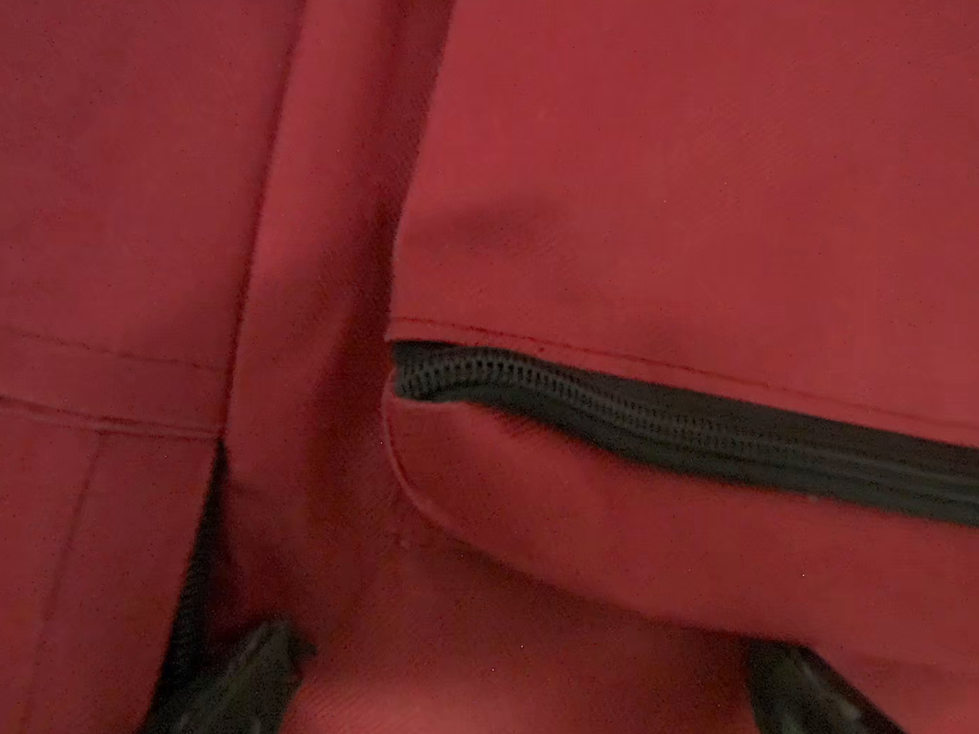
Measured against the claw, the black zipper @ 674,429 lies right.
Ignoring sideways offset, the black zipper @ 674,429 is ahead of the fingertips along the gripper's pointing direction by 0.007m.
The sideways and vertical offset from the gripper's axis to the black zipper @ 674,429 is 0.027m to the right and 0.032m up.
